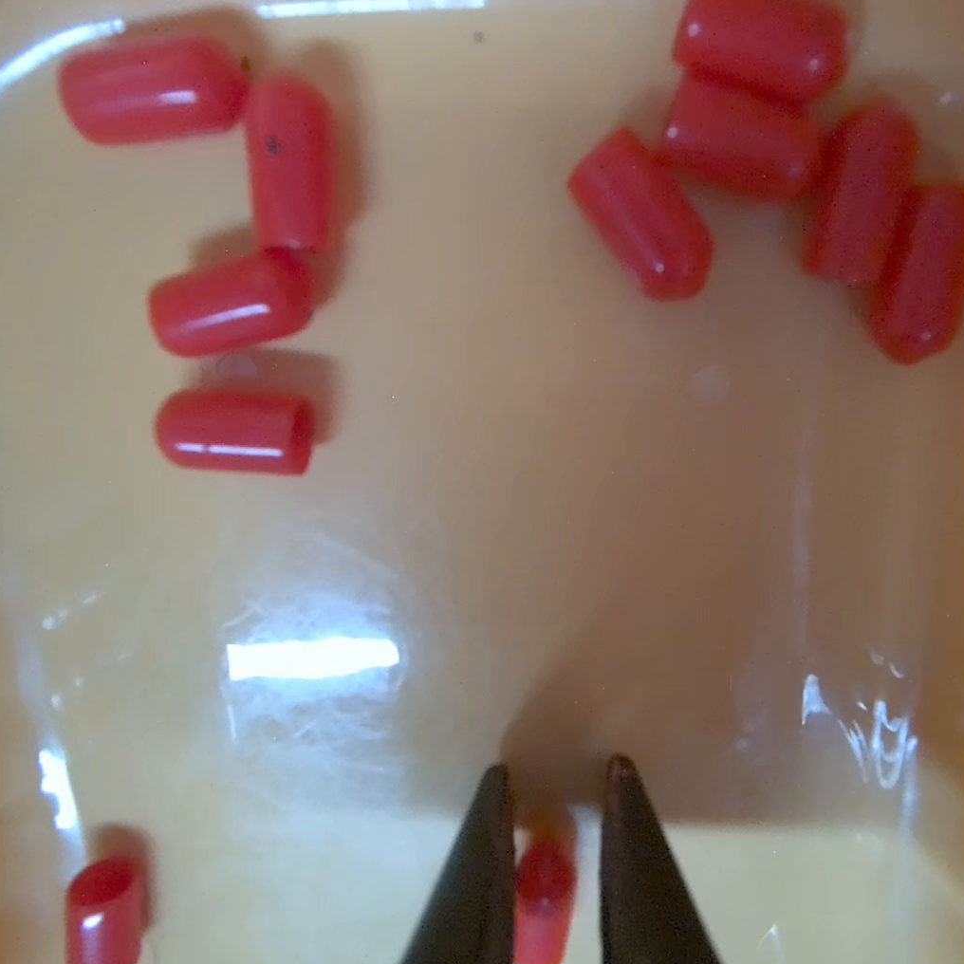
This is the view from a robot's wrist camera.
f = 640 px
- the small red rubbery tube-shaped sleeves sideways correction: Right 20 millimeters
- fingertips → the single sleeve: 16 millimeters
- the small red rubbery tube-shaped sleeves along-axis distance ahead of gripper: 15 millimeters
- the small red rubbery tube-shaped sleeves up/down offset (gripper frame): Up 84 millimeters
